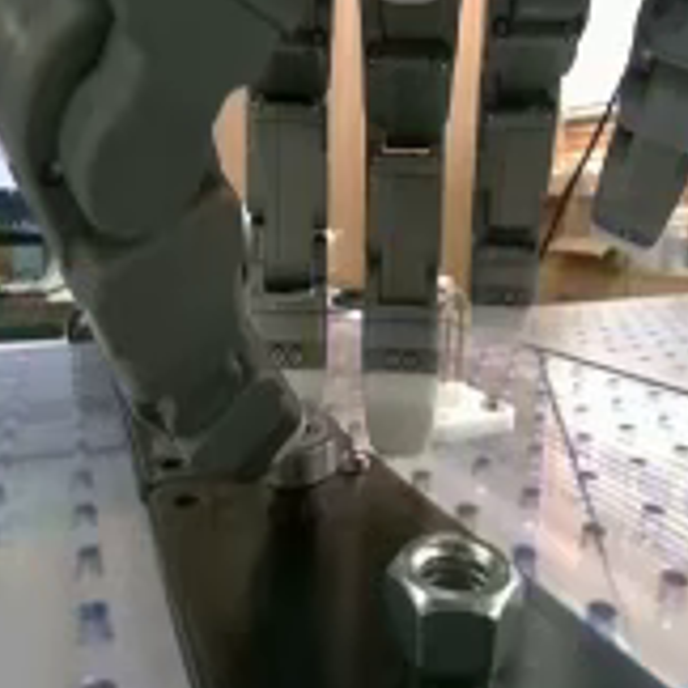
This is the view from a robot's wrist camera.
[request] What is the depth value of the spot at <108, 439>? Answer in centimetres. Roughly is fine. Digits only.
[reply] 22
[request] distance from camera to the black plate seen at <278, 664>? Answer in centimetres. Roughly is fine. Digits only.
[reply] 10
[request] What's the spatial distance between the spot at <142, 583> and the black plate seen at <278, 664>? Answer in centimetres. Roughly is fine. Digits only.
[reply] 5
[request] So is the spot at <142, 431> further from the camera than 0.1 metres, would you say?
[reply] yes
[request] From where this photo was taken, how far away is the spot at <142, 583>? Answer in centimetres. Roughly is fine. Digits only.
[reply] 14
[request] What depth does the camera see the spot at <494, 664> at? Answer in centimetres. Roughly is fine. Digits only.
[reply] 8
